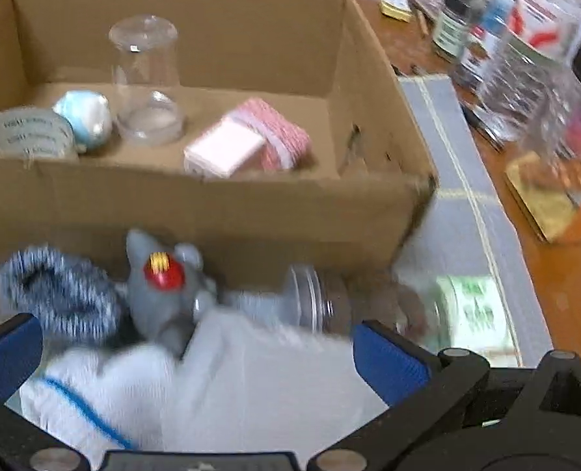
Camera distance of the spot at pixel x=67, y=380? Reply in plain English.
The distance between the lens and the spot at pixel x=67, y=380 is 191 millimetres.

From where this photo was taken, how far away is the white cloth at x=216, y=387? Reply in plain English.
The white cloth at x=216, y=387 has a depth from the camera of 174 millimetres.

